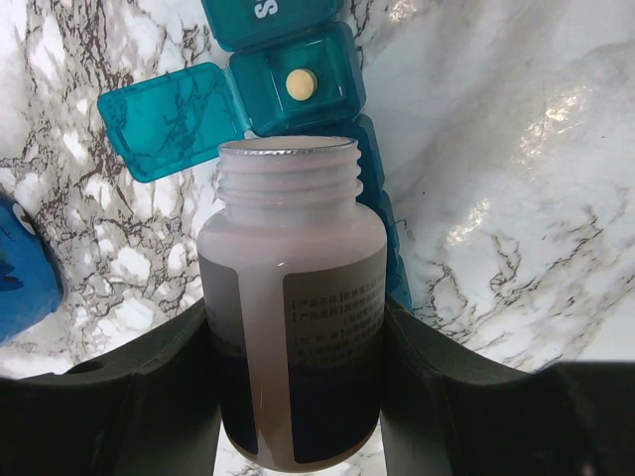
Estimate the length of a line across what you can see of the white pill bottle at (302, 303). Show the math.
True size ~ 4.5 cm
Edge pixels: (205, 303), (383, 303)
Size in the image = 383 - 205 = 178 px
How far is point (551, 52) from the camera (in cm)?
11.5
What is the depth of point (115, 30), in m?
0.149
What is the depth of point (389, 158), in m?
0.146
